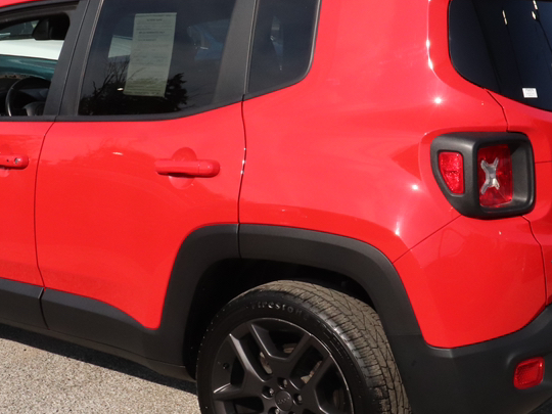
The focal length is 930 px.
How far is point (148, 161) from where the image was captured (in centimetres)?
336

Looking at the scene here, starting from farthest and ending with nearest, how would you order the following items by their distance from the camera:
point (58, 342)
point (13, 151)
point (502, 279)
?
point (58, 342)
point (13, 151)
point (502, 279)

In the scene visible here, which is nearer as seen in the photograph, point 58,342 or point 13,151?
point 13,151

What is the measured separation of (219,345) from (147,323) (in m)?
0.36

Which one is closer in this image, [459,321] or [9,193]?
[459,321]

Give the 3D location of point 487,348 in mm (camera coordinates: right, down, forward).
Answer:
(636, 425, 2844)

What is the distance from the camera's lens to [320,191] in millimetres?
2960

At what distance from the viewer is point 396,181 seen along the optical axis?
2837 mm

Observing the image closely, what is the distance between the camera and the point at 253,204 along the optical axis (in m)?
3.10

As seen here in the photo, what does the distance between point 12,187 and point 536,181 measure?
2.09 m

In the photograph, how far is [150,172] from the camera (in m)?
3.35

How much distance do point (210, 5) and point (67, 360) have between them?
80.0 inches

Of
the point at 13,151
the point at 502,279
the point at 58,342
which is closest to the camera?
the point at 502,279

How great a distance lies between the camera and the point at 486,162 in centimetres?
282

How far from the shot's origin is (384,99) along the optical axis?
2.92m

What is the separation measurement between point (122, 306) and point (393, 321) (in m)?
1.15

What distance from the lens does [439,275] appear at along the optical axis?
281cm

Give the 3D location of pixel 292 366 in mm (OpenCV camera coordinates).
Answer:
(56, 530, 3117)

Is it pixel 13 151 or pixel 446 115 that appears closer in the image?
pixel 446 115

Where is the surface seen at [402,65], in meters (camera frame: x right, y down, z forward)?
(0.39, -0.44, 2.92)

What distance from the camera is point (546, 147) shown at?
2.95m

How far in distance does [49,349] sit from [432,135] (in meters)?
2.65

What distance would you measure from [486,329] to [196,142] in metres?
1.16
